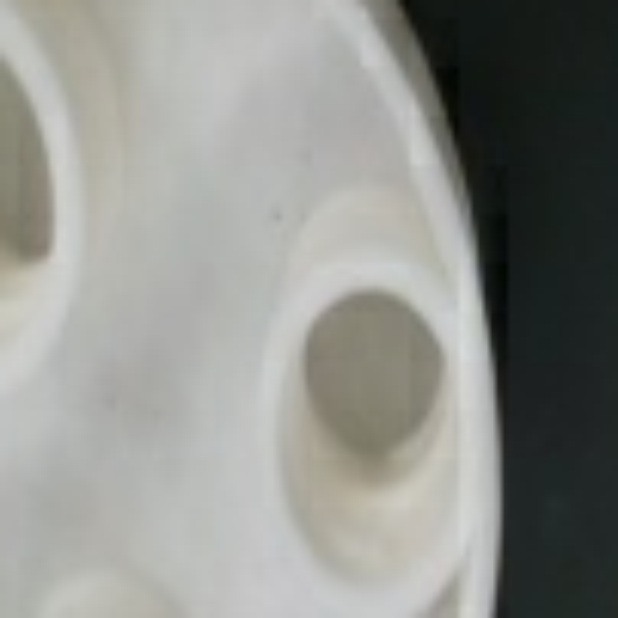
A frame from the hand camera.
<question>Between pixel (425,162) and pixel (608,266), which is further from where the shot was taken?</question>
<answer>Pixel (608,266)</answer>
<question>From the camera, how far is pixel (174,351) (centimetres)?</question>
<answer>About 15.2 cm</answer>
<question>Is pixel (235,517) nearer than 7 cm to the camera or not? Answer yes or no.</question>
<answer>No</answer>
<question>Need depth of pixel (590,382) from the camera. I need it in centimetres.</question>
<answer>About 15.8 cm</answer>
<question>Please report the distance between the lens and pixel (510,186). I need it in centimetres.</question>
<answer>About 15.3 cm</answer>
<question>Guess how far pixel (180,510) is from the lens. I need it in centimetres.</question>
<answer>About 15.6 cm</answer>
<question>how far is it pixel (608,266) to pixel (590,382)
I need it in centimetres.</question>
<answer>About 1.2 cm</answer>
